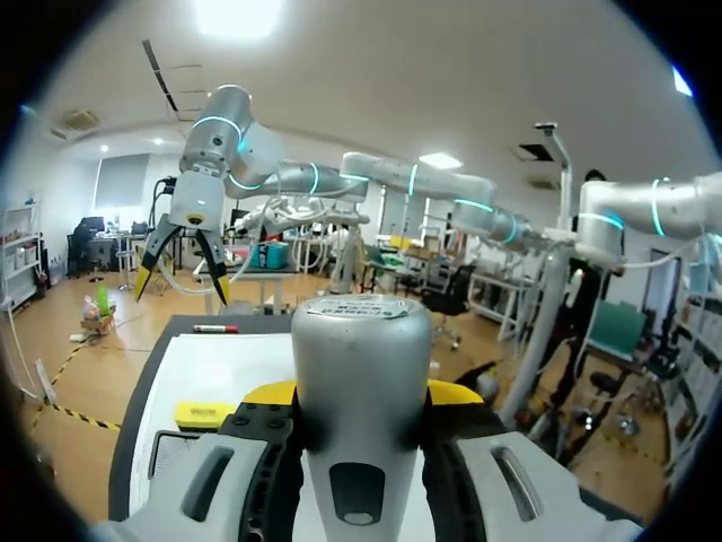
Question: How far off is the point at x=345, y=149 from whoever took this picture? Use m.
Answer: 3.958m

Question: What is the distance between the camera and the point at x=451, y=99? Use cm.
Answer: 185.2cm

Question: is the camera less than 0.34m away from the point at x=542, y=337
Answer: No

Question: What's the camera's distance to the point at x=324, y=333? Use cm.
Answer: 7.1cm

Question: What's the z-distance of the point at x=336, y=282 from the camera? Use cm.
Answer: 255.2cm

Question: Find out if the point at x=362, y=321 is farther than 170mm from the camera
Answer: No

